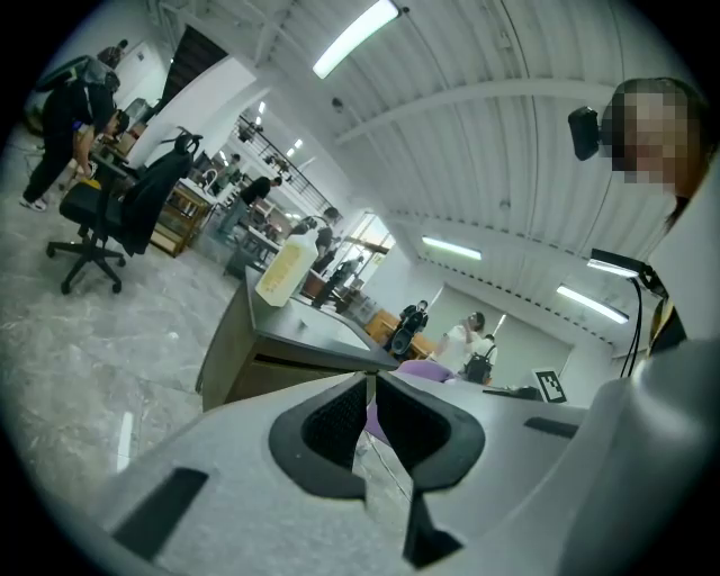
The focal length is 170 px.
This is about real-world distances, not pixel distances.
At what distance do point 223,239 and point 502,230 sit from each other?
4449 millimetres

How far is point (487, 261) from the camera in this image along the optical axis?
292.9 centimetres

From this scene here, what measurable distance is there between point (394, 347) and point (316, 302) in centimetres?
240.7

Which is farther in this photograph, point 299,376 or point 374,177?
point 374,177

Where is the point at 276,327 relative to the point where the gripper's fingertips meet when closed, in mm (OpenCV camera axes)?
(-233, 45, 277)

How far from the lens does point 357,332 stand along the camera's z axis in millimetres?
1003

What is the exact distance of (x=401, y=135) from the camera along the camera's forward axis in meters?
1.740

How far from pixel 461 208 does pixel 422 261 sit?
267.0 centimetres

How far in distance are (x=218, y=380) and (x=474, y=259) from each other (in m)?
4.011

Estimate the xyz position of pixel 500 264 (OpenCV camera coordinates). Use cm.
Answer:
(249.5, -44.3, 271.7)

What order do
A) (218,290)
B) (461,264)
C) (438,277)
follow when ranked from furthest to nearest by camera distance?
1. (438,277)
2. (461,264)
3. (218,290)

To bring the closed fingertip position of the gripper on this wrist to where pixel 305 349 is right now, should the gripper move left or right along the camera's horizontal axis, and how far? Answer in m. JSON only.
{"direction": "left", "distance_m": 0.170}

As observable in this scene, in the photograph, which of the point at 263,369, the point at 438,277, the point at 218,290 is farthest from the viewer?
the point at 438,277

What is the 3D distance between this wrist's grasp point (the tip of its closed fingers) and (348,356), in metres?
0.482

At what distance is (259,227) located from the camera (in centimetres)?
299.3

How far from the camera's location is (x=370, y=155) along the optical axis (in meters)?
2.414

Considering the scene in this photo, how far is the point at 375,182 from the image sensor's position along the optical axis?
10.053 ft

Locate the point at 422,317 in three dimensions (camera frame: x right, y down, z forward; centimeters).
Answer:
(99.5, 53.2, 296.9)

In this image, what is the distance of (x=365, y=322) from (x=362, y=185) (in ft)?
11.494

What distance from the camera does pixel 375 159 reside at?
2446 mm

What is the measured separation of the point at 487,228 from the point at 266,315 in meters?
2.957

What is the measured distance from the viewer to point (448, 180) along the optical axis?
1972mm

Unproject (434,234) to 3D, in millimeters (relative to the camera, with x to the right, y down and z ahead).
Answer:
(1457, -1166, 3448)

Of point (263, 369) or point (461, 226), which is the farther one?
point (461, 226)

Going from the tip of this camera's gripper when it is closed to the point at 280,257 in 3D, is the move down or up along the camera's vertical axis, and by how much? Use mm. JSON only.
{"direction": "up", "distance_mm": 149}

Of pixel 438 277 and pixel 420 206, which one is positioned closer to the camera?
pixel 420 206

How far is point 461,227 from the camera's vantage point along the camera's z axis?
2.548 m
